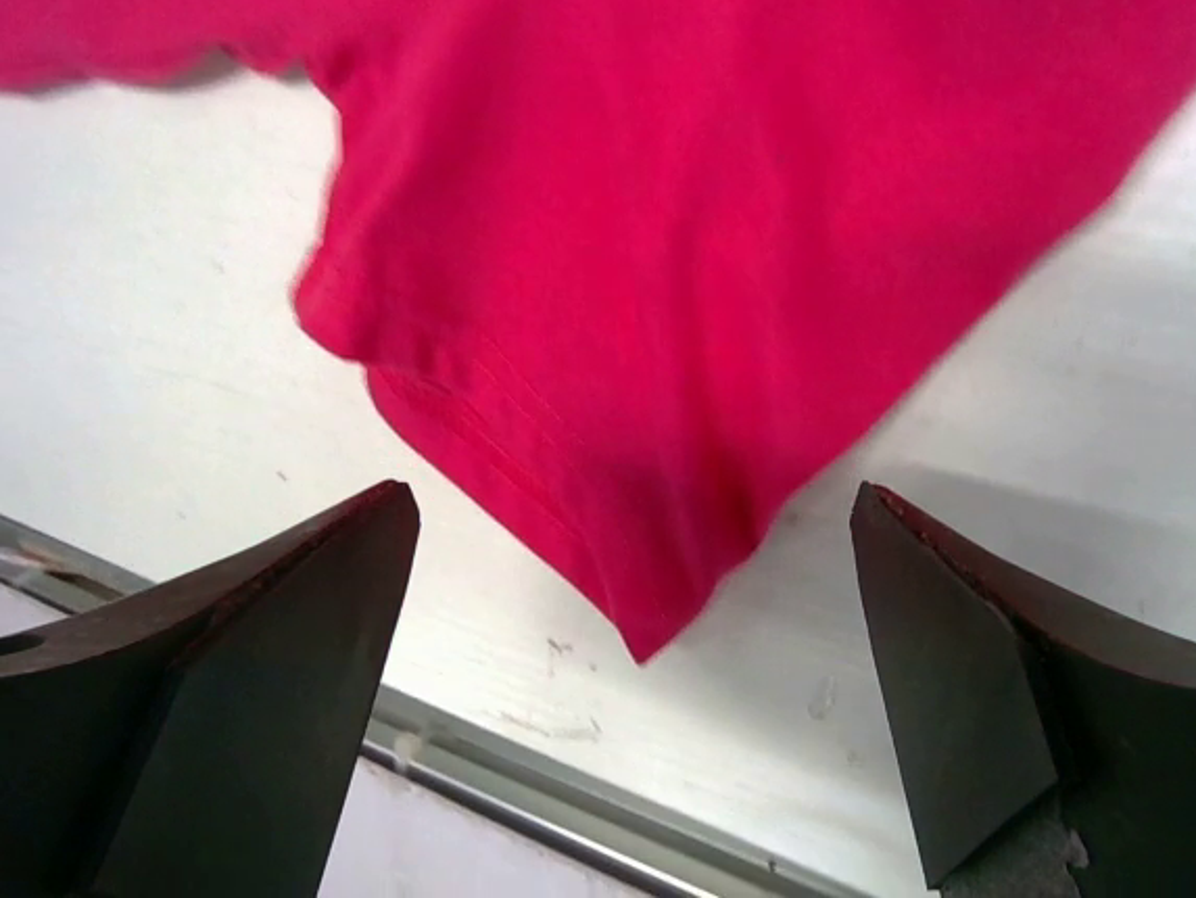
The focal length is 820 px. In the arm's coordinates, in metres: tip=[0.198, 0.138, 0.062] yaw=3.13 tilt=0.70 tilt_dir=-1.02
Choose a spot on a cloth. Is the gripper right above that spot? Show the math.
Cloth: pixel (694, 166)
Spot straight below the gripper: (726, 422)
Error right in the image ≈ -0.010 m
Error up in the image ≈ 0.058 m
Image right, in the arm's axes = (cos(yaw), sin(yaw)) = (cos(3.13), sin(3.13)) = (-1.000, 0.012)
Image up, in the arm's axes = (-sin(yaw), cos(yaw)) = (-0.012, -1.000)
Move = error right · image right + error up · image up = -0.010 · (-1.000, 0.012) + 0.058 · (-0.012, -1.000) = (0.009, -0.058) m
Target = tip + move = (0.198, 0.138) + (0.009, -0.058) = (0.207, 0.080) m
Distance to move = √(0.009² + (-0.058)²) = 0.059 m
Lined up (within 0.02 m)? 0.059 ≥ 0.02, so no
